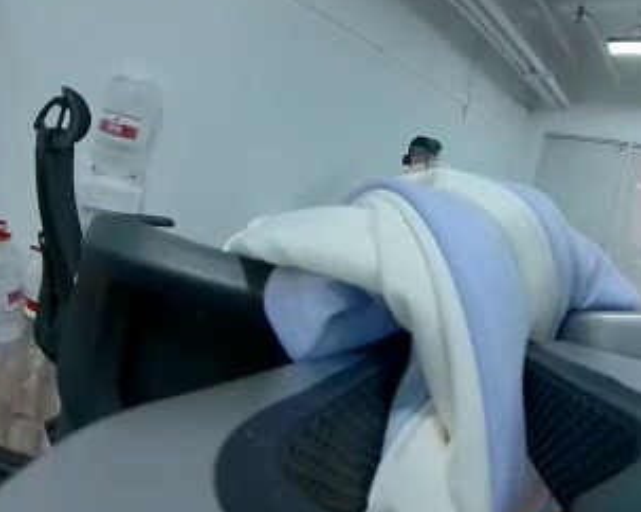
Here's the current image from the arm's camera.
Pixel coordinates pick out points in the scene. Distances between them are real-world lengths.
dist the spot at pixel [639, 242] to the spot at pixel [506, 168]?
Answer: Between the spot at pixel [639, 242] and the spot at pixel [506, 168], the distance is 169 centimetres.
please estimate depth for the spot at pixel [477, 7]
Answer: The image puts the spot at pixel [477, 7] at a depth of 165 centimetres.
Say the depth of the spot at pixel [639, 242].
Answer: By my estimate, the spot at pixel [639, 242] is 199 centimetres from the camera.
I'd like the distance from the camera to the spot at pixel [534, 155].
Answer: The spot at pixel [534, 155] appears at a camera distance of 293 centimetres.
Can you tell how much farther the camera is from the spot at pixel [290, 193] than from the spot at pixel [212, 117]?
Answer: Subtracting the depth of the spot at pixel [212, 117] from that of the spot at pixel [290, 193] gives 36 centimetres.
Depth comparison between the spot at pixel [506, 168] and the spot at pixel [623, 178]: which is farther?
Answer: In this photo, of the spot at pixel [506, 168] and the spot at pixel [623, 178], the more distant one is the spot at pixel [506, 168].
